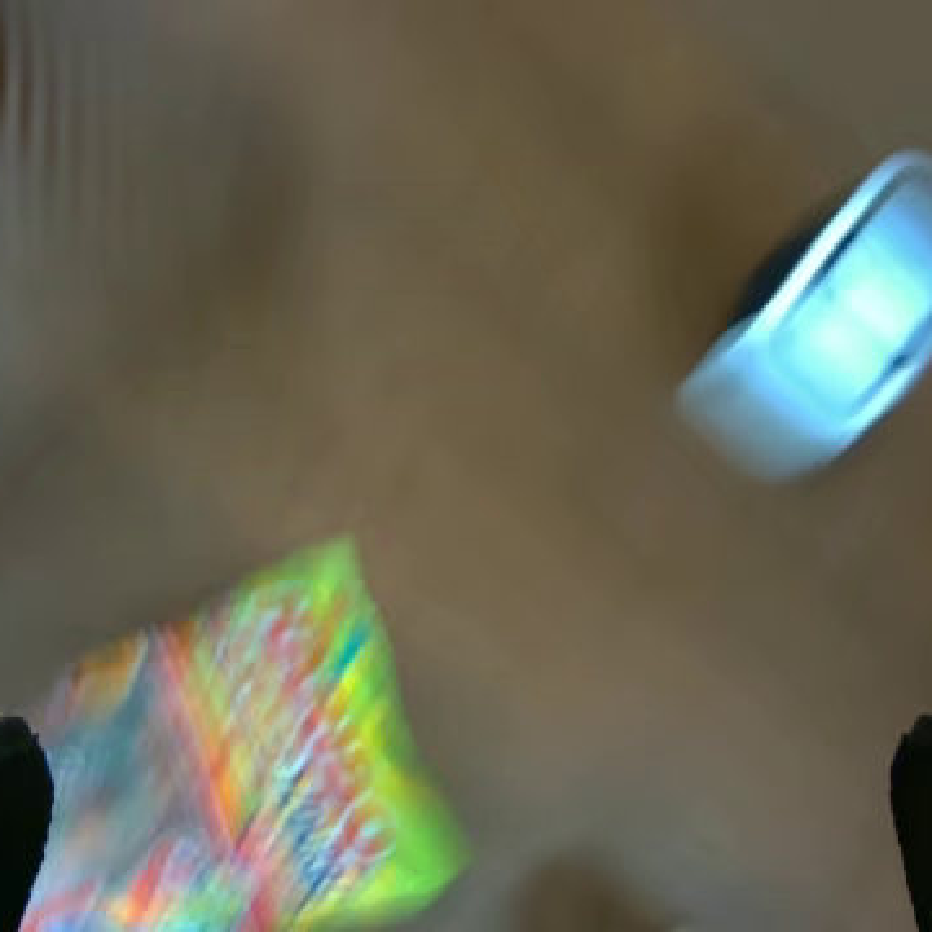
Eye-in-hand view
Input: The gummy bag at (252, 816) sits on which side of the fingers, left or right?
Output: Going by the photo, left.
